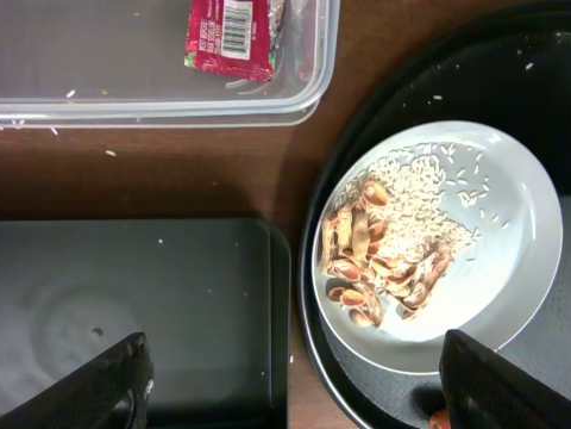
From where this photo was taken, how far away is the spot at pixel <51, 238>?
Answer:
about 26.3 centimeters
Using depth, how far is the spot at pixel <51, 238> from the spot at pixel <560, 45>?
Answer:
about 37.9 centimeters
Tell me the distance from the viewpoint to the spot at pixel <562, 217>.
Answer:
about 29.5 centimeters
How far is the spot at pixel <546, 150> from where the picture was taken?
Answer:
about 28.2 centimeters
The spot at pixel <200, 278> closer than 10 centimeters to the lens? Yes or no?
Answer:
no
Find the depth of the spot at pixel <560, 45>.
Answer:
about 26.6 centimeters
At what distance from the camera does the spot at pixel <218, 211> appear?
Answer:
about 27.1 centimeters
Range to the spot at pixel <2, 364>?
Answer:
about 27.7 centimeters
